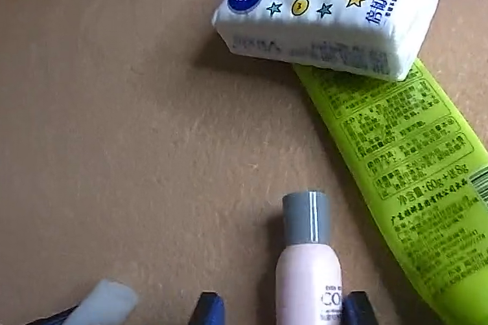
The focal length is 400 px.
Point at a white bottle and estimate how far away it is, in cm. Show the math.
Position in the image: (310, 296)
Opposite edges: (276, 308), (341, 306)
Size in the image = sqrt((341 - 276)**2 + (308 - 306)**2) = 65 px
Real size ~ 1.9 cm
Depth = focal length * real size / size in the image = 400 * 1.9 / 65 = 11.7 cm
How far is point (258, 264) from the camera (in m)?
0.14
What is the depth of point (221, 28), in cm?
14.4
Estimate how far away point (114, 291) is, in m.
0.14
